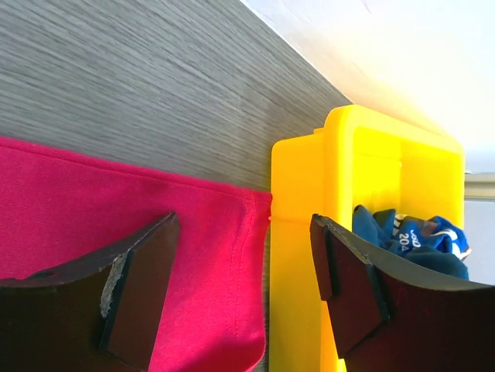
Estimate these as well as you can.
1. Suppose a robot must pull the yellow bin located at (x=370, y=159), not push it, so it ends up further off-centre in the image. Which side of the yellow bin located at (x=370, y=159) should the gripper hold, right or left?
Right.
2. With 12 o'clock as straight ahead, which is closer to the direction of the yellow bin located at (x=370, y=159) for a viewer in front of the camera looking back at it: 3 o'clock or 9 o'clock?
9 o'clock.
